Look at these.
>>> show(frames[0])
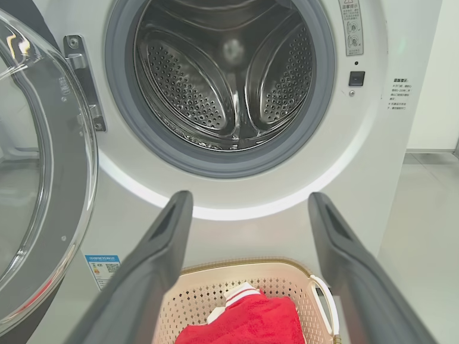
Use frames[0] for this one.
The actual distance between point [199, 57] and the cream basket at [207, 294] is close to 37.0 centimeters.
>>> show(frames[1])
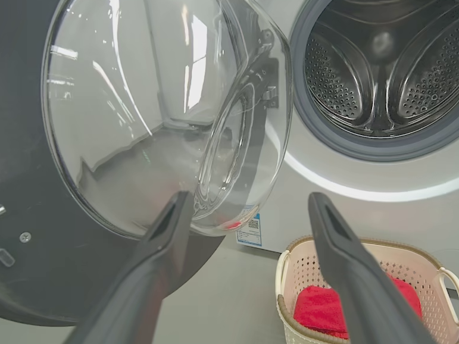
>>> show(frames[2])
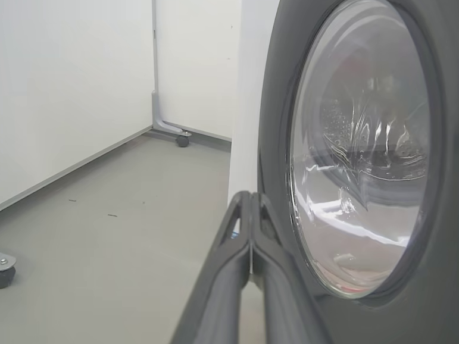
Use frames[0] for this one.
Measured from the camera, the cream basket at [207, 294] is 48.2 centimeters away.
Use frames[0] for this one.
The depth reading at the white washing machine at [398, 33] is 33.2 centimeters.
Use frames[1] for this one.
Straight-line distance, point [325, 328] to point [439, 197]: 28.3 centimeters.
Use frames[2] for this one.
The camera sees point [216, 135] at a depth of 126.4 centimeters.
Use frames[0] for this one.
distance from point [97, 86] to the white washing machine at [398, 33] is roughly 38.9 centimeters
